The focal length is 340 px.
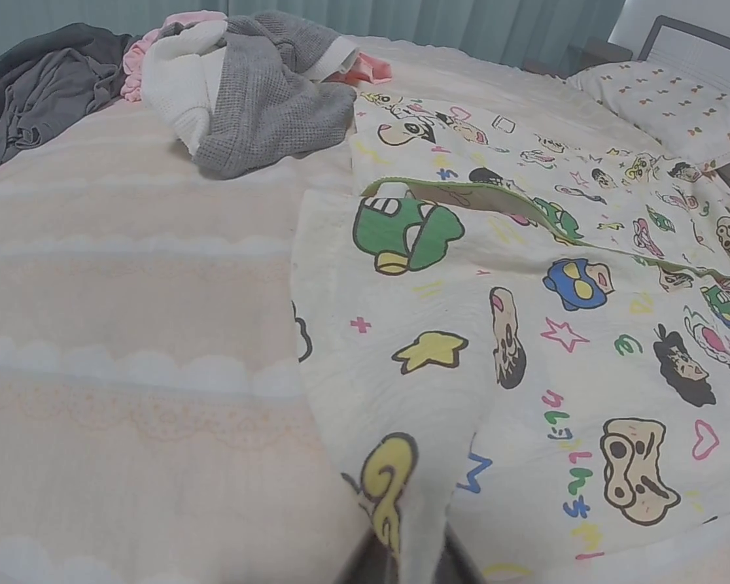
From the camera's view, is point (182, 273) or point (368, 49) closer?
point (182, 273)

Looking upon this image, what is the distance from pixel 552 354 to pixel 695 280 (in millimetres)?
212

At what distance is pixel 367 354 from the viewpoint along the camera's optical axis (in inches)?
4.26

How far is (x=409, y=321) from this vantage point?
4.47 inches

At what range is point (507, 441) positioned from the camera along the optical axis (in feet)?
0.35

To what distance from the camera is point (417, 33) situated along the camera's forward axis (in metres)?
1.25

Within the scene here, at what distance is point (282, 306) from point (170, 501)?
0.287 ft

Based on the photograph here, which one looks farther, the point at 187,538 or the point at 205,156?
the point at 205,156

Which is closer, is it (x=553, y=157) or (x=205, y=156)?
(x=205, y=156)

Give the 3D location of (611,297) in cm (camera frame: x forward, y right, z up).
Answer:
(17.1, 14.6, 0.0)

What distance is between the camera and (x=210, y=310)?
0.14m

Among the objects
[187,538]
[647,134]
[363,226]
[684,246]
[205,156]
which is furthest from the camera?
[647,134]

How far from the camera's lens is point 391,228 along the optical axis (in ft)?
0.44

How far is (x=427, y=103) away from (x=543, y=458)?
357 mm

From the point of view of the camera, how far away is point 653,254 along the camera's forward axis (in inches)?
8.93

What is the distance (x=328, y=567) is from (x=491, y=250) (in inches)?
5.79

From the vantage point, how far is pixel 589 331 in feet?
0.50

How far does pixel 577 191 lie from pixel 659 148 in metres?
0.69

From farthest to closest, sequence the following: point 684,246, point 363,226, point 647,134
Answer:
1. point 647,134
2. point 684,246
3. point 363,226

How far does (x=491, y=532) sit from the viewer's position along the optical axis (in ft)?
0.28

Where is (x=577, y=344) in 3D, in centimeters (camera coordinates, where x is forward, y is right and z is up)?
(14.4, 10.3, -2.4)

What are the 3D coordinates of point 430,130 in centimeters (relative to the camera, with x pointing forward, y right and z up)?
(23.3, 4.4, 11.7)

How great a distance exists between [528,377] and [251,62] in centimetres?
31.2
